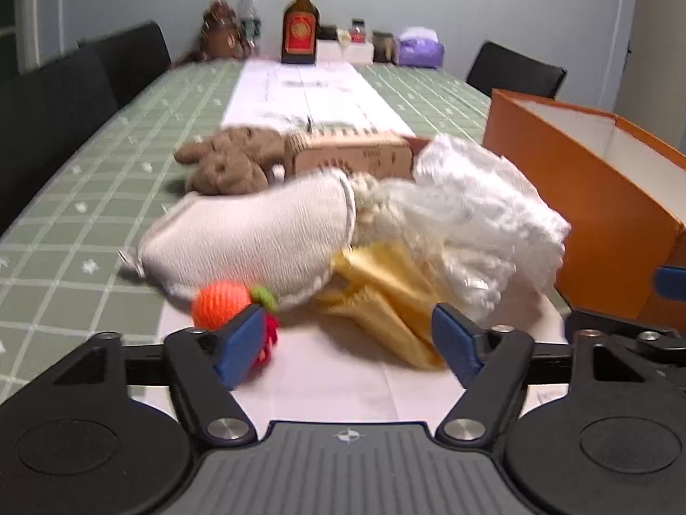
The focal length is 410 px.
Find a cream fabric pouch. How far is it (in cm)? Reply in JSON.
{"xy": [249, 238], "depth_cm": 26.4}
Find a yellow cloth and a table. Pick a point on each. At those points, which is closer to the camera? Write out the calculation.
Yellow cloth: pixel (389, 303), depth ~ 23.5 cm
Table: pixel (92, 179), depth ~ 39.7 cm
Depths: 23.5 < 39.7
Closer: yellow cloth
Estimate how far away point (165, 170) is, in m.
0.432
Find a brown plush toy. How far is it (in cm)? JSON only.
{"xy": [227, 165], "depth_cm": 34.4}
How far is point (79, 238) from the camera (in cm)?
30.2
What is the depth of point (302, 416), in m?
0.199
